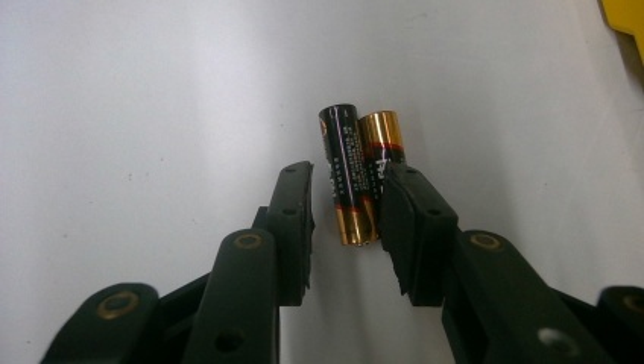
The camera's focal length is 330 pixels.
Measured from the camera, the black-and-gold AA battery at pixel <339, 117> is 10.8 cm away.
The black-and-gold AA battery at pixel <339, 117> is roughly 1.1 cm across.
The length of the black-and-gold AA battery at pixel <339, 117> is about 4.7 cm.
